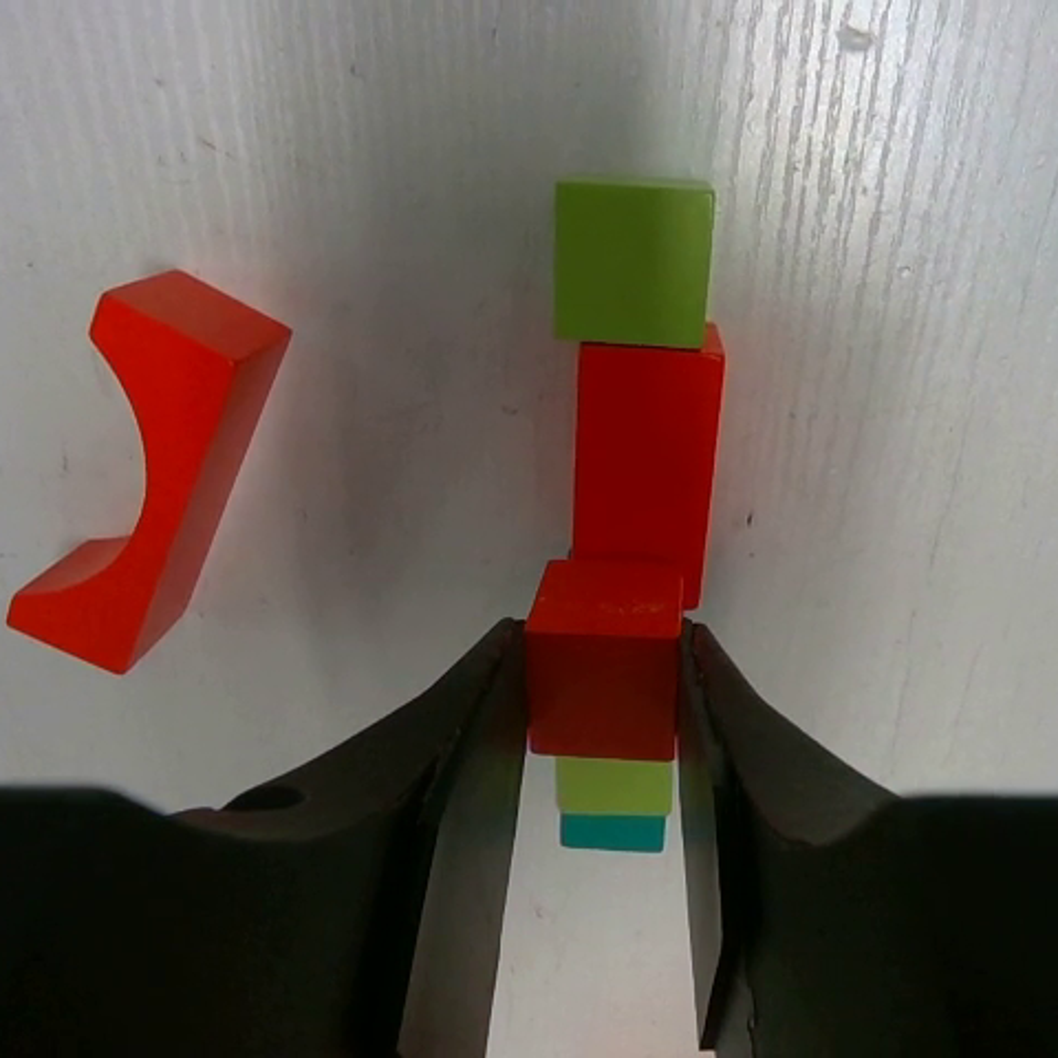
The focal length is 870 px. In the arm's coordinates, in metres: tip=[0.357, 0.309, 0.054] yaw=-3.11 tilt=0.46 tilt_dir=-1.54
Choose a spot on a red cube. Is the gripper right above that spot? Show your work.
Red cube: at (605, 618)
Going straight down, the gripper lands at: (605, 638)
Gap right in the image ≈ 0.001 m
Gap up in the image ≈ 0.008 m
Image right, in the arm's axes = (cos(yaw), sin(yaw)) = (cos(-3.11), sin(-3.11)) = (-1.000, -0.032)
Image up, in the arm's axes = (-sin(yaw), cos(yaw)) = (0.032, -1.000)
Move = gap right × image right + gap up × image up = 0.001 × (-1.000, -0.032) + 0.008 × (0.032, -1.000) = (-0.001, -0.008) m
Target = tip + move = (0.357, 0.309) + (-0.001, -0.008) = (0.356, 0.301) m
Length of the move = √((-0.001)² + (-0.008)²) = 0.008 m
Lined up (within 0.02 m)? 0.008 < 0.02, so yes
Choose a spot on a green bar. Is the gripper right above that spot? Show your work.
Green bar: at (629, 236)
Going straight down, the gripper lands at: (605, 638)
Gap right in the image ≈ 0.004 m
Gap up in the image ≈ 0.064 m
Image right, in the arm's axes = (cos(yaw), sin(yaw)) = (cos(-3.11), sin(-3.11)) = (-1.000, -0.032)
Image up, in the arm's axes = (-sin(yaw), cos(yaw)) = (0.032, -1.000)
Move = gap right × image right + gap up × image up = 0.004 × (-1.000, -0.032) + 0.064 × (0.032, -1.000) = (-0.002, -0.064) m
Target = tip + move = (0.357, 0.309) + (-0.002, -0.064) = (0.355, 0.245) m
Length of the move = √((-0.002)² + (-0.064)²) = 0.064 m
Lined up (within 0.02 m)? 0.064 ≥ 0.02, so no
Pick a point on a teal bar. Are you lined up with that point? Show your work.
Teal bar: at (580, 832)
Going straight down, the gripper lands at: (605, 638)
Gap right in the image ≈ -0.007 m
Gap up in the image ≈ -0.072 m
Image right, in the arm's axes = (cos(yaw), sin(yaw)) = (cos(-3.11), sin(-3.11)) = (-1.000, -0.032)
Image up, in the arm's axes = (-sin(yaw), cos(yaw)) = (0.032, -1.000)
Move = gap right × image right + gap up × image up = -0.007 × (-1.000, -0.032) + (-0.072) × (0.032, -1.000) = (0.005, 0.072) m
Target = tip + move = (0.357, 0.309) + (0.005, 0.072) = (0.362, 0.381) m
Length of the move = √(0.005² + 0.072²) = 0.072 m
Lined up (within 0.02 m)? 0.072 ≥ 0.02, so no
